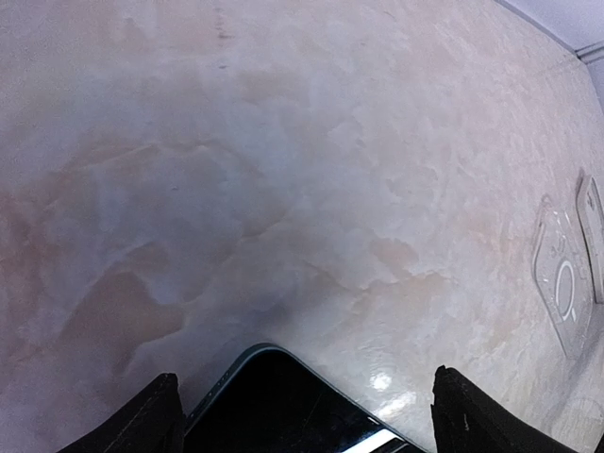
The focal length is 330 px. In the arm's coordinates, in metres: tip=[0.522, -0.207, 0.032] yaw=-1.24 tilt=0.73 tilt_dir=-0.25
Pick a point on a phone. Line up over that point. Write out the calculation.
Phone: pixel (269, 405)
Where the gripper would land: (282, 375)
Gap right in the picture ≈ -0.006 m
Gap up in the picture ≈ -0.012 m
Picture right, in the arm's axes = (cos(yaw), sin(yaw)) = (cos(-1.24), sin(-1.24)) = (0.325, -0.946)
Picture up, in the arm's axes = (-sin(yaw), cos(yaw)) = (0.946, 0.325)
Move = gap right * picture right + gap up * picture up = -0.006 * (0.325, -0.946) + (-0.012) * (0.946, 0.325) = (-0.013, 0.002) m
New position = tip + move = (0.522, -0.207) + (-0.013, 0.002) = (0.509, -0.205) m
Distance to move = sqrt((-0.013)^2 + 0.002^2) = 0.013 m
Lined up before the move (within 0.02 m)? 0.013 < 0.02, so yes
